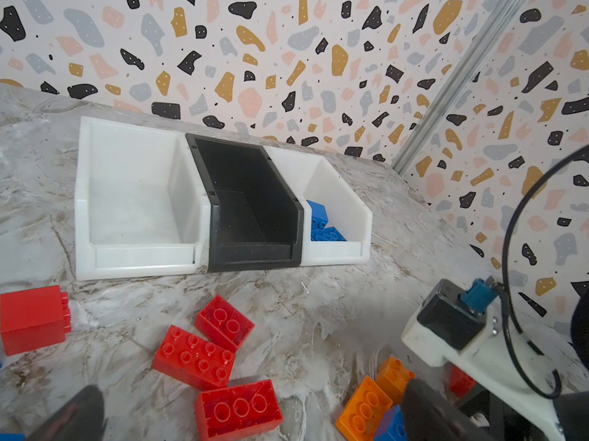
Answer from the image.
Best lateral move for the gripper to line up with the white bin @ (142, 202): left.
Moving the white bin @ (142, 202) over to the black bin @ (255, 213) requires a horizontal shift in the frame to the right.
